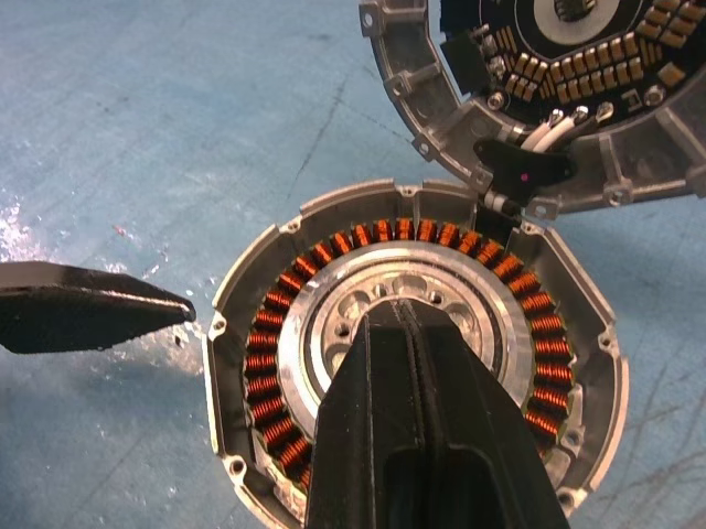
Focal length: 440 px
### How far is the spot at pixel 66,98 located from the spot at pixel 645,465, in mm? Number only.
295

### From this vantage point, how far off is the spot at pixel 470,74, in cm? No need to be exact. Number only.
10

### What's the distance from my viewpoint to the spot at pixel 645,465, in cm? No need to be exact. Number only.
11

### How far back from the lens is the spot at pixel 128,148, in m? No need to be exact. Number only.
0.20

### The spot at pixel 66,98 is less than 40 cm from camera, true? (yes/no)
yes

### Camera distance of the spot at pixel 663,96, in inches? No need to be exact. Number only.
3

